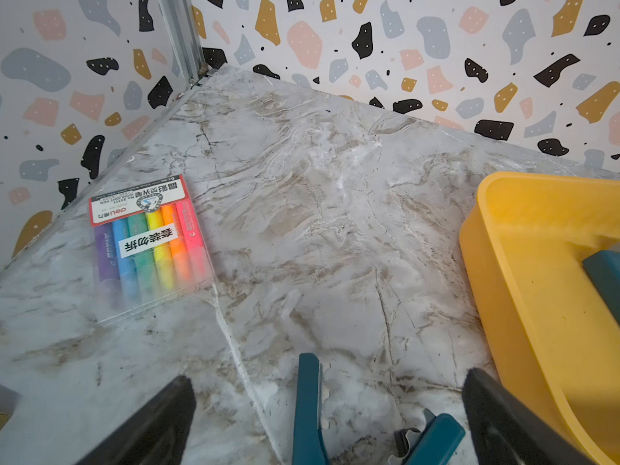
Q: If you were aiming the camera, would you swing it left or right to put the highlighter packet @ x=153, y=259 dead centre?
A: Left
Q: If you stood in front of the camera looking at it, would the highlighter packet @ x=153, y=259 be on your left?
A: No
